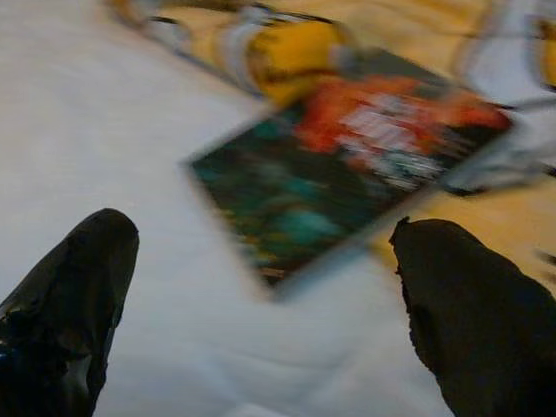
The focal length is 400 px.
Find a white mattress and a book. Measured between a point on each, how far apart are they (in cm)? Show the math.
White mattress: pixel (54, 117), depth ~ 40.8 cm
Book: pixel (299, 184), depth ~ 28.4 cm
Gap across the image ~ 24.1 cm
Depth gap = 40.8 - 28.4 = 12.4 cm
Straight-line distance = sqrt(gap across the image**2 + depth gap**2) = sqrt(24.1**2 + 12.4**2) = 27.1 cm
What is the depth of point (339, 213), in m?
0.26
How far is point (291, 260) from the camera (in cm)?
25.3
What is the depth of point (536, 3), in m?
0.36
